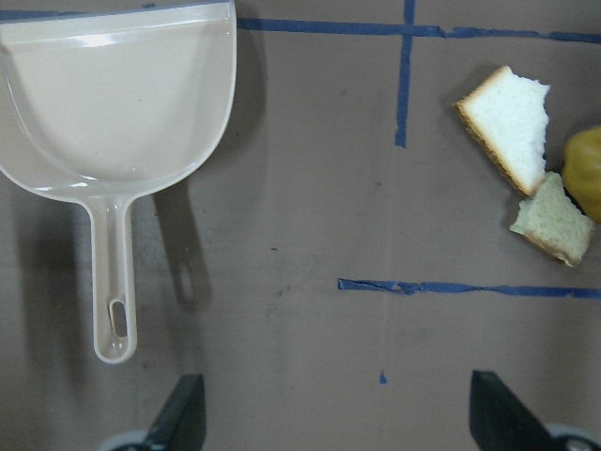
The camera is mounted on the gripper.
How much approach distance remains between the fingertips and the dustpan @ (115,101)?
26.2 cm ahead.
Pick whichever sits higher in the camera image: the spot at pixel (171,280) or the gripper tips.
In the camera image, the spot at pixel (171,280) appears higher than the gripper tips.
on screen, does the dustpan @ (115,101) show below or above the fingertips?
The dustpan @ (115,101) appears above the fingertips in the shot.
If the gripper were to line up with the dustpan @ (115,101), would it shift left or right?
I'm going with left.
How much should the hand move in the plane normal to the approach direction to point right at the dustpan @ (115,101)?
It's 18.6 cm to the left and 14.5 cm up in the gripper's frame.
